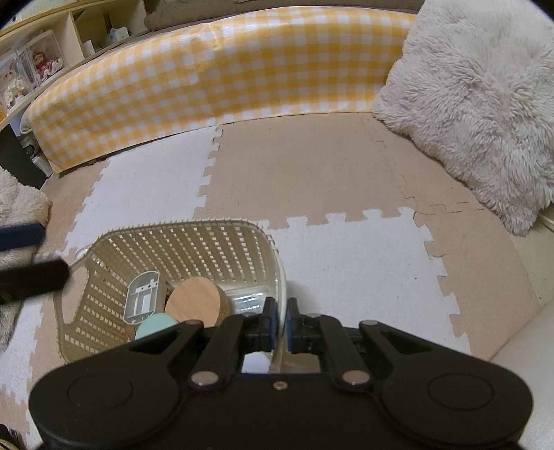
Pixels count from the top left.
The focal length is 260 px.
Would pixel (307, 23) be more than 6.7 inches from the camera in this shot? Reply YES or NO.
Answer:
YES
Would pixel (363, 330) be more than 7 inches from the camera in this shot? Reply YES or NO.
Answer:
NO
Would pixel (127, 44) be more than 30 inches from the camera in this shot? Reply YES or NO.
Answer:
NO
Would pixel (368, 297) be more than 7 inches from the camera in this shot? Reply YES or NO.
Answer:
YES
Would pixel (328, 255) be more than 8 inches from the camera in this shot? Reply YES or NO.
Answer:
YES
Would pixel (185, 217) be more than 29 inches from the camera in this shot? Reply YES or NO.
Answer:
NO
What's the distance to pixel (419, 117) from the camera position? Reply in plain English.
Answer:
Pixel (419, 117) has a depth from the camera of 12.9 inches.
